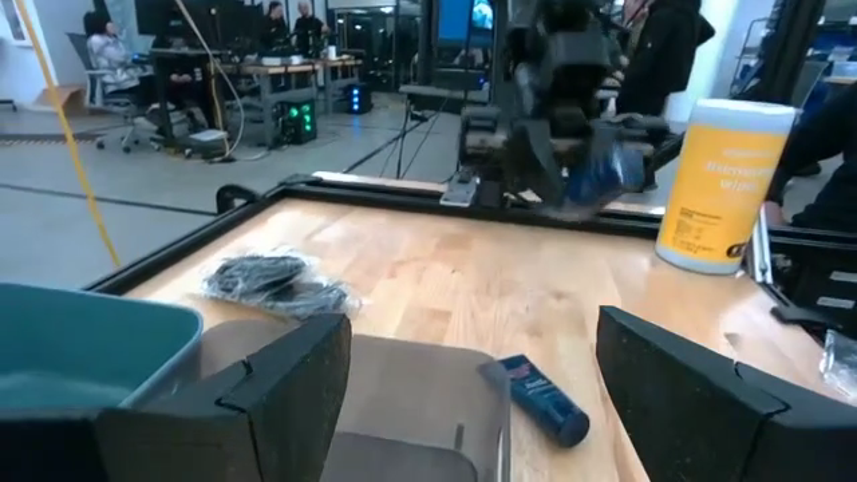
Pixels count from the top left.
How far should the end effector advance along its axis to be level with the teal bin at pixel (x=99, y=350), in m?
0.18 m

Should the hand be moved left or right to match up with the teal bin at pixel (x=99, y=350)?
left

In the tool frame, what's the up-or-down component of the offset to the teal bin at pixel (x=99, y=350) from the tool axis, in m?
down 0.13 m

